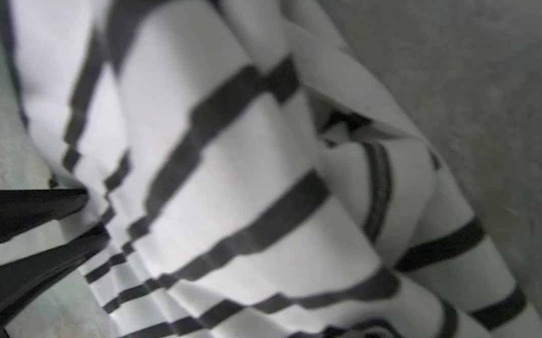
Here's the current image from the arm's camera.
Input: What is the direct line distance between the spot at (x=351, y=333) and the spot at (x=479, y=263) (mm)?
Output: 35 millimetres
Input: depth of the spot at (x=524, y=11)
Measure in mm.
Output: 53 millimetres
Input: How far off is the spot at (x=447, y=175) from the spot at (x=469, y=187) (mm)?
Output: 6 millimetres
